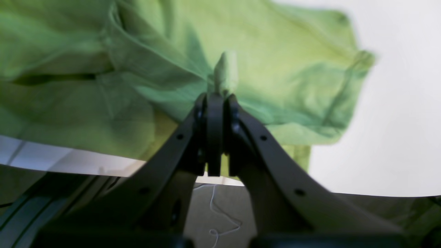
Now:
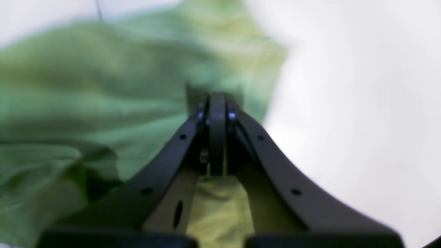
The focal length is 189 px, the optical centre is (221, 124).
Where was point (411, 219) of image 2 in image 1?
[416, 152]
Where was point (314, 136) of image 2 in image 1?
[385, 44]
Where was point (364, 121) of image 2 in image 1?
[419, 45]
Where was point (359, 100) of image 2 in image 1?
[422, 25]
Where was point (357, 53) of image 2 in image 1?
out of view
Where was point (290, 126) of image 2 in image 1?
[373, 27]
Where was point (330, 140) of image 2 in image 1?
[393, 52]
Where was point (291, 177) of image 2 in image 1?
on the gripper
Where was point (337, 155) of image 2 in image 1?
[392, 69]
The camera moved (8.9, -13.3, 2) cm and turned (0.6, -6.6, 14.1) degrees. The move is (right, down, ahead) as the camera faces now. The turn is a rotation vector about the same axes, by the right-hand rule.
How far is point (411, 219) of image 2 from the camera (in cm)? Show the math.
Match in image 1: (416, 152)
Lens distortion: too large to triangulate
Depth by eye ≈ 20.0 cm
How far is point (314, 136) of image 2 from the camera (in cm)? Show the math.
Match in image 1: (385, 44)
Lens distortion: small
Without the rotation = (385, 44) rotated by (-0.6, 6.6, -14.1) degrees = (398, -7)
Parallax in y = -7 - 136 = -143 px
Pixels from centre = -7 - 124 = -131 px
Depth = (focal length × move down - pixels from centre × move ahead) / parallax = (189 × (-13.3) - (-131) × 2) / (-143) = (-2513.7 - (-262)) / (-143) = -2251.7 / (-143) = 15.7 cm
